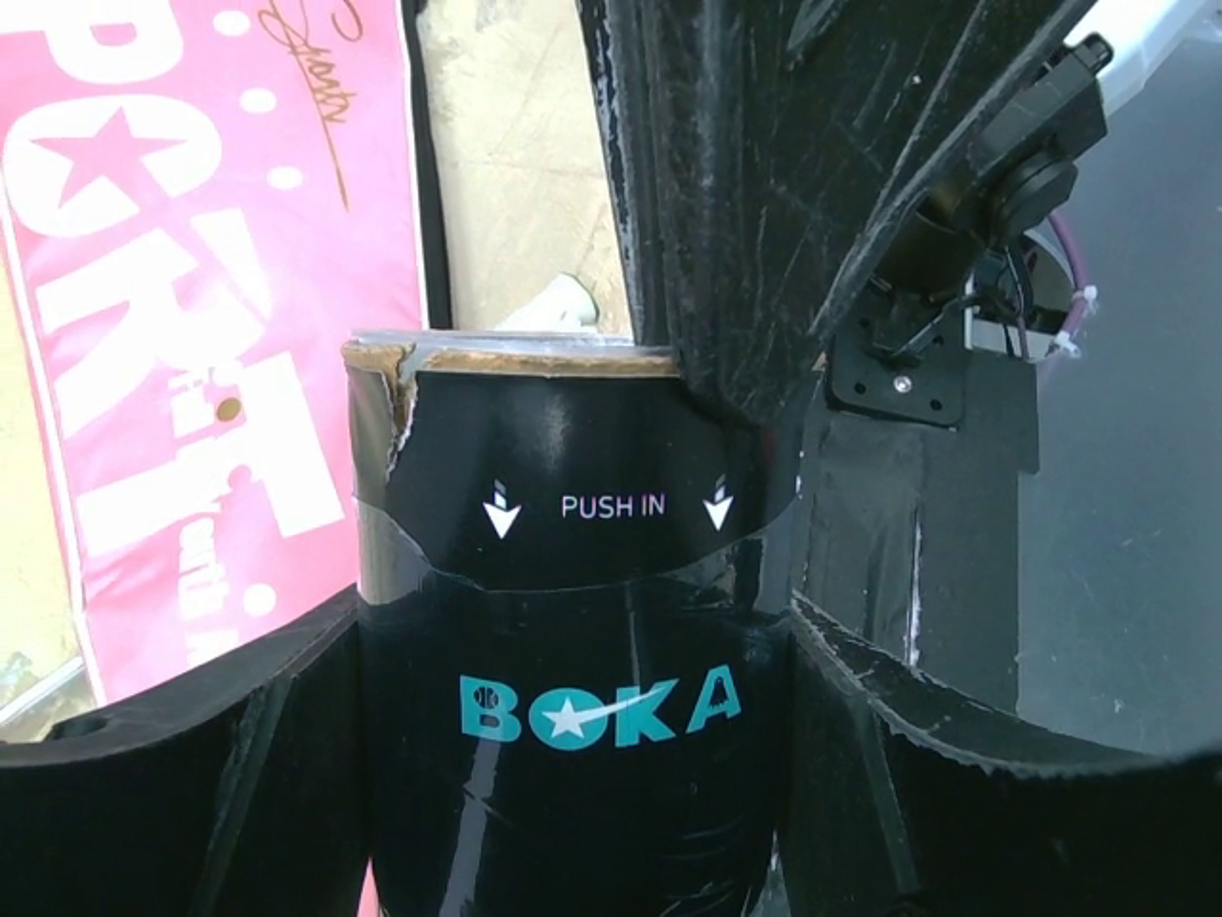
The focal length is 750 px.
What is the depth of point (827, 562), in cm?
35.1
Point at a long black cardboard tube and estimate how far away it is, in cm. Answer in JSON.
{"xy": [575, 553], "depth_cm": 8.1}
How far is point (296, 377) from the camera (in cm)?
32.2
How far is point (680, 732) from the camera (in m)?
0.090
